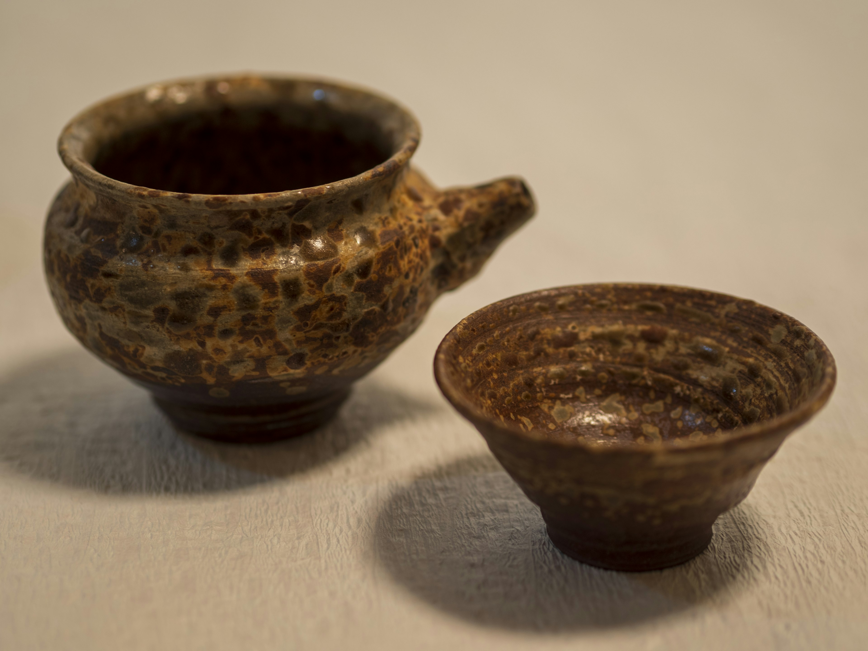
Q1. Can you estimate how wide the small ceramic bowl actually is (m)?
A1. 0.066

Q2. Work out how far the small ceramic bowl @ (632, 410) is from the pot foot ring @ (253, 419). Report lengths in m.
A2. 0.074

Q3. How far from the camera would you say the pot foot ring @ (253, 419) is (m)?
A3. 0.295

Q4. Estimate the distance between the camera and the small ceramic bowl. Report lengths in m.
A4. 0.284

